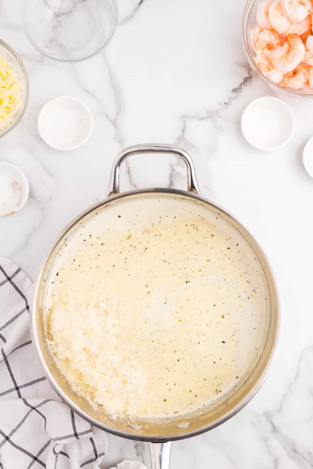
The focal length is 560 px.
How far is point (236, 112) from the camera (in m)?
0.68
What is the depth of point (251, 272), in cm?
64.4
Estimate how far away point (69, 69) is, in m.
0.67
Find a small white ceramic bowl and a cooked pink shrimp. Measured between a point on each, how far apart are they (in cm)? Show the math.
Small white ceramic bowl: at (65, 123), depth ~ 66.3 cm
Cooked pink shrimp: at (288, 54), depth ~ 62.5 cm
Offset across the image ~ 26.3 cm
Depth offset = 66.3 - 62.5 = 3.8 cm
Straight-line distance = sqrt(offset across the image**2 + depth offset**2) = sqrt(26.3**2 + 3.8**2) = 26.6 cm
